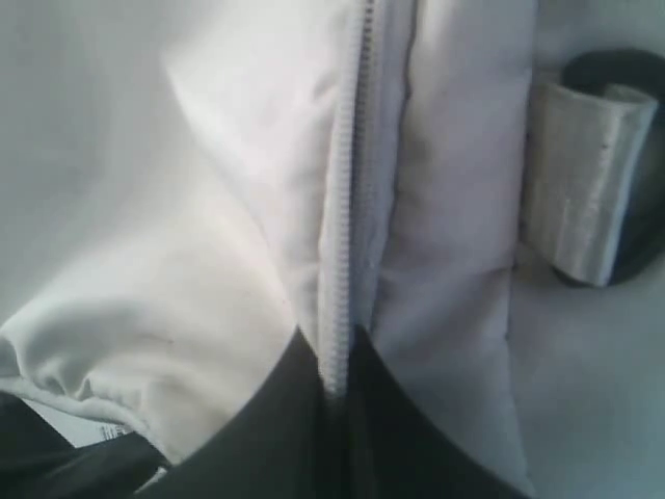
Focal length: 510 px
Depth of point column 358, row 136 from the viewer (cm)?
About 10.5 cm.
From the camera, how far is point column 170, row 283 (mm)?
The camera is 208 mm from point column 170, row 283.
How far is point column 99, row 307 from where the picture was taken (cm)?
Maybe 21.2 cm.
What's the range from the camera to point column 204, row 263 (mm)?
Around 208 mm.
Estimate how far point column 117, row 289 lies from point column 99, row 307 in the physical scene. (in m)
It's about 0.010 m.
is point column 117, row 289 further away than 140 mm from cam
yes
